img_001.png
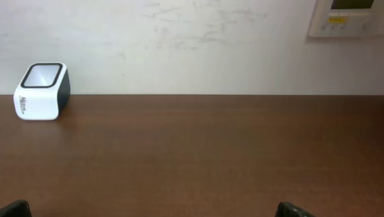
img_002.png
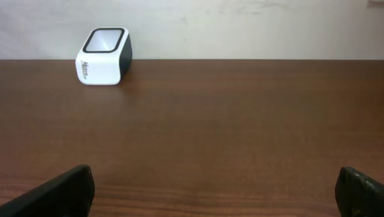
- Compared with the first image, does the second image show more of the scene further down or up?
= down
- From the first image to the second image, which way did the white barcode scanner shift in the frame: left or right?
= right
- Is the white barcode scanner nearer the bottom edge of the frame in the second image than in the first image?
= no
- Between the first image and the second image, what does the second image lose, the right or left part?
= right
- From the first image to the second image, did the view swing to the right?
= no
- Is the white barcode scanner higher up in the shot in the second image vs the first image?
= yes
